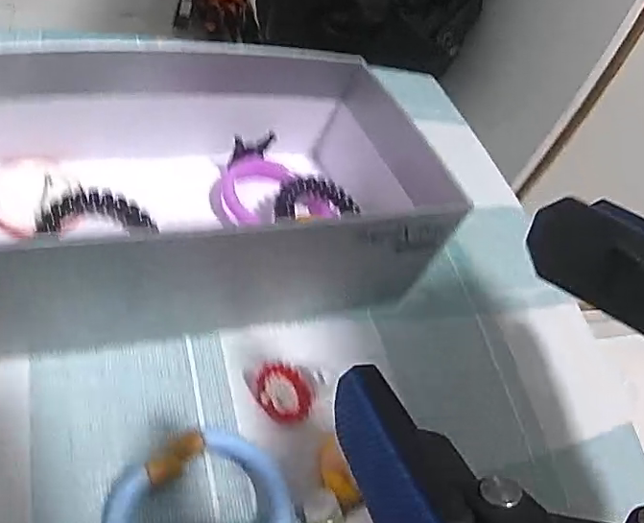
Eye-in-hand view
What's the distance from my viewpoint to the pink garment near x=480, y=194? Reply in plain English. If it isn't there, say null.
null
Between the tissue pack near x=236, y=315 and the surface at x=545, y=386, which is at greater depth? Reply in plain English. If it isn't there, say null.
null
the depth at the open grey box near x=200, y=277? Reply in plain English. If it isn't there, say null.
Its depth is about 182 mm.
